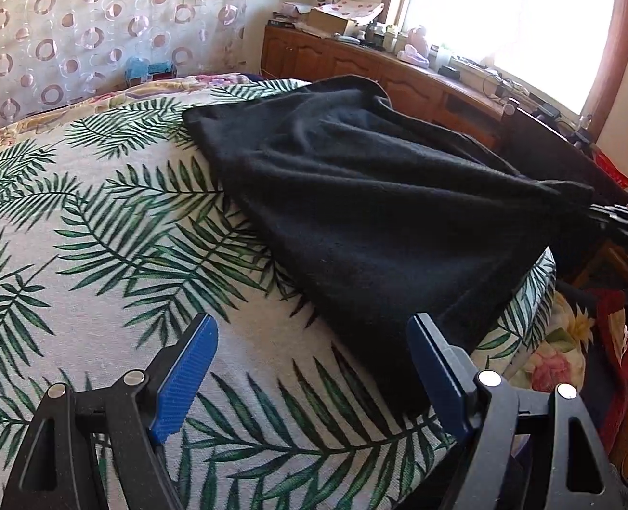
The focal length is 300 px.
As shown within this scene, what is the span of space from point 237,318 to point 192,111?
0.231m

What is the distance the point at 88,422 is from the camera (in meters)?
0.055

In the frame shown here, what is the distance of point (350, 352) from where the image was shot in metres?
0.136

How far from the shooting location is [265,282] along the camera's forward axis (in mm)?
155

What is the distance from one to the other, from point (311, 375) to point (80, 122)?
368 millimetres

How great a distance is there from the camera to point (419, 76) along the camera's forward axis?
1091 mm

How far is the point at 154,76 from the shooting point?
4.340 ft

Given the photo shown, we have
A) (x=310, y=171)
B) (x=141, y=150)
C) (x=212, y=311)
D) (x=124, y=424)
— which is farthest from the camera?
(x=141, y=150)

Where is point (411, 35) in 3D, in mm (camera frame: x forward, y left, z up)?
(1187, -515, 1139)

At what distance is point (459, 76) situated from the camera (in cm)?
120.5

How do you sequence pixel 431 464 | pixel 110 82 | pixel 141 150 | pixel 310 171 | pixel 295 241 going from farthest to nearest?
pixel 110 82 → pixel 141 150 → pixel 310 171 → pixel 295 241 → pixel 431 464

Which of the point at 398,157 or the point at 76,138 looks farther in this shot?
the point at 76,138

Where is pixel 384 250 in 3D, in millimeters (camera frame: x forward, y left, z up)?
(154, -37, 2)

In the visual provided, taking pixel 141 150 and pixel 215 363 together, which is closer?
pixel 215 363

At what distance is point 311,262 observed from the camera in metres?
0.150

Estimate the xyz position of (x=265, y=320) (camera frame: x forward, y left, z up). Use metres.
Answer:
(0.140, 0.023, -0.031)

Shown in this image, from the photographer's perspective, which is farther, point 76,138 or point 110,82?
point 110,82

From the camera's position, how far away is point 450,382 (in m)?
0.073

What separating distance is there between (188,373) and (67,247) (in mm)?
132

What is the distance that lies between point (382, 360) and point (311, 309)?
0.146 feet

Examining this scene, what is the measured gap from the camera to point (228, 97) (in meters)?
0.332

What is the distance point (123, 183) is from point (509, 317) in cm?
29.5

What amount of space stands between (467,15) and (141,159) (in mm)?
1809
